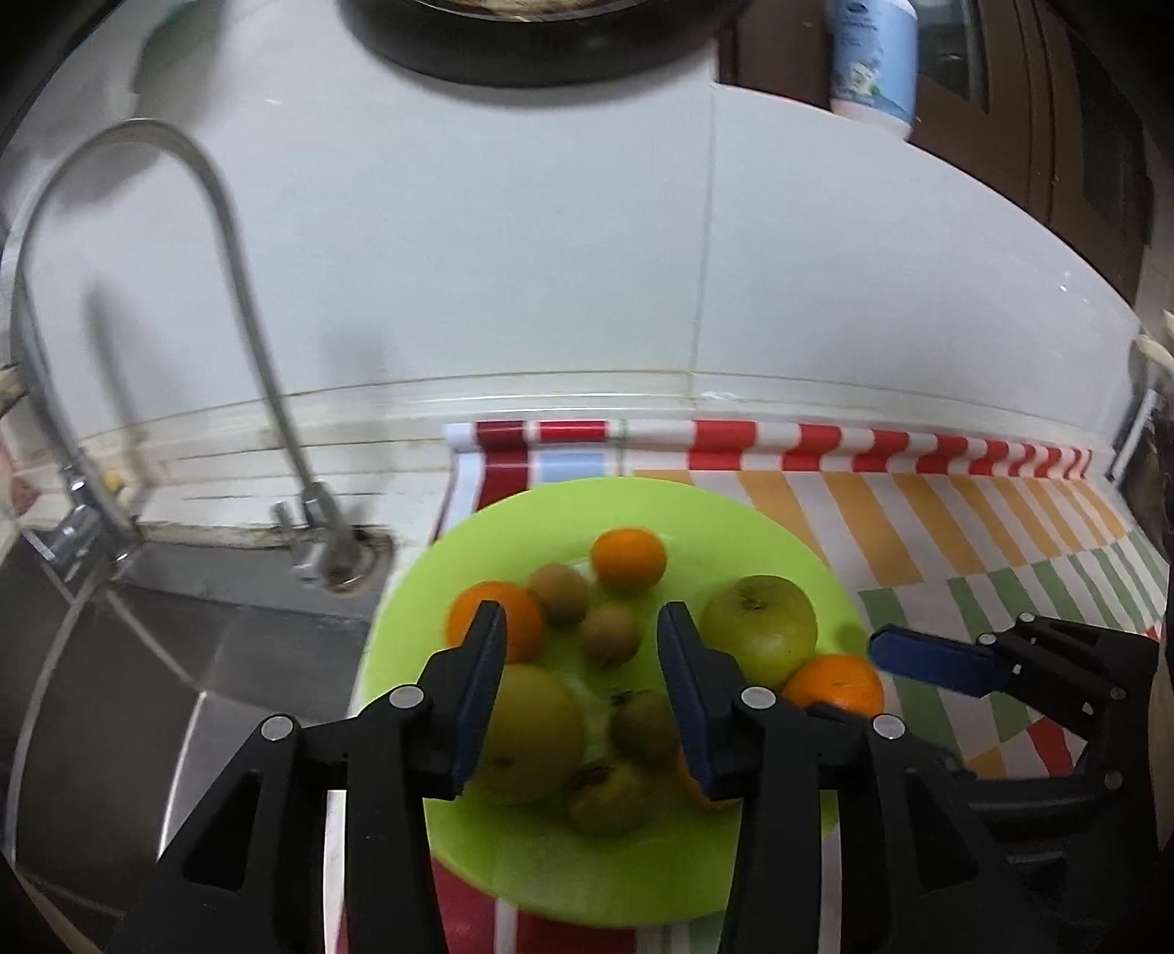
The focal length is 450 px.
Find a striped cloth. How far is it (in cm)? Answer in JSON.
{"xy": [947, 534], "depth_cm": 25.0}
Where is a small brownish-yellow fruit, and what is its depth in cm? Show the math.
Location: (609, 630)
Endpoints: (583, 644), (636, 626)
Span in pixels = √((636 - 583)² + (644 - 626)²) = 56 px
Real span ≈ 2.3 cm
Depth = focal length × real span / span in pixels = 450 × 2.3 / 56 = 18.5 cm
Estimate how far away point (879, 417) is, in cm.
28.6
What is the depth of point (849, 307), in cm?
24.5
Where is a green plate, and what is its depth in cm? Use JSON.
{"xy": [670, 869], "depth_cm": 11.4}
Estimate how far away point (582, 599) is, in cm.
19.7
